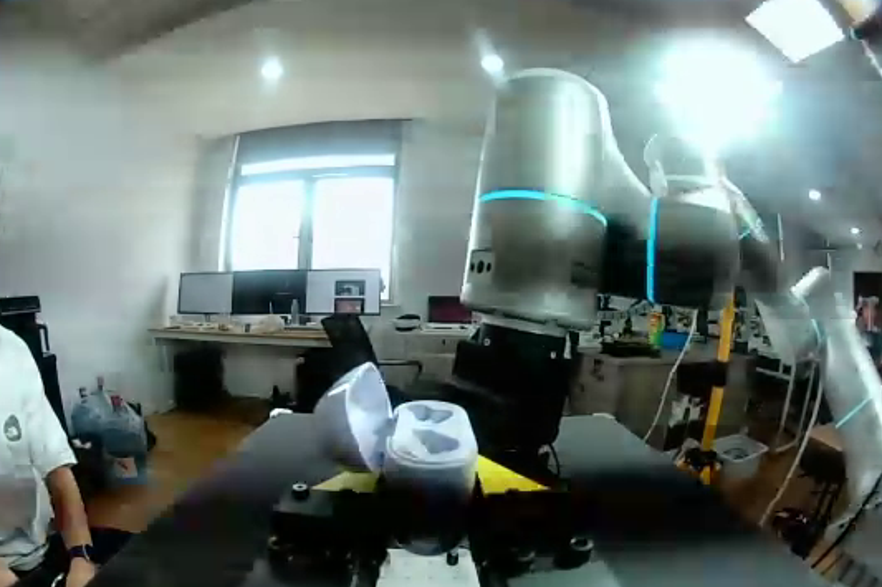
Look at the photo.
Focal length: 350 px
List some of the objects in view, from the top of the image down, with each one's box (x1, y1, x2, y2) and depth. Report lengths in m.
computer monitor: [230, 270, 306, 314]; 2.486 m
computer monitor: [306, 270, 382, 316]; 2.521 m
computer monitor: [177, 271, 233, 314]; 2.434 m
computer monitor: [427, 296, 473, 324]; 2.659 m
black office chair: [321, 314, 425, 405]; 1.888 m
wooden desk: [149, 326, 329, 349]; 2.029 m

